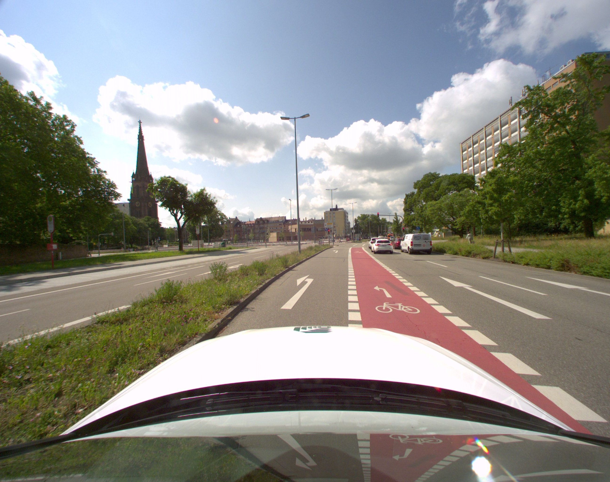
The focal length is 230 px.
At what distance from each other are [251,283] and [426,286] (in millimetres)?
5429

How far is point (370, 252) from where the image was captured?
23342 mm

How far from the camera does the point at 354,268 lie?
1173 centimetres

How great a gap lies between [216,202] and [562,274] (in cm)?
3788

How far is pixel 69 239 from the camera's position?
5054cm

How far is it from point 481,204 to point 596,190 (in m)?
11.8

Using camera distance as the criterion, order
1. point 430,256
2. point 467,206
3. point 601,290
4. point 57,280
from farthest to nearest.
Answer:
point 467,206 → point 430,256 → point 57,280 → point 601,290

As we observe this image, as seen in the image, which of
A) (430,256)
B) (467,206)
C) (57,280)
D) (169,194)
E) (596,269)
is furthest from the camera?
(169,194)

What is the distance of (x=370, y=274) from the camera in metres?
9.86

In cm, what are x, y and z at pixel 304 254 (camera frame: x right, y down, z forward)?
(-38, 122, 1916)

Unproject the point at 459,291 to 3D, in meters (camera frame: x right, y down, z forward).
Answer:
(4.29, 1.45, 6.52)

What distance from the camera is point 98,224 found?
109 ft

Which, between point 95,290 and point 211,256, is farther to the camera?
point 211,256

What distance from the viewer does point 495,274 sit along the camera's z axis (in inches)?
359

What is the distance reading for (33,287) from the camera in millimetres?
10661

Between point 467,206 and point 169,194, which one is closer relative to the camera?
point 467,206

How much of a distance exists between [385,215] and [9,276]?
41574mm

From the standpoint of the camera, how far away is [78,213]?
3012cm

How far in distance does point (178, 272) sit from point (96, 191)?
34.8 m

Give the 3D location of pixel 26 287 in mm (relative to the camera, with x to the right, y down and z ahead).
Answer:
(-12998, 2176, 10484)

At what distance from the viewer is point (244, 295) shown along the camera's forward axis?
229 inches

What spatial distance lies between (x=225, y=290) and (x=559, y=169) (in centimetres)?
3061

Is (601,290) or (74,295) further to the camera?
(74,295)
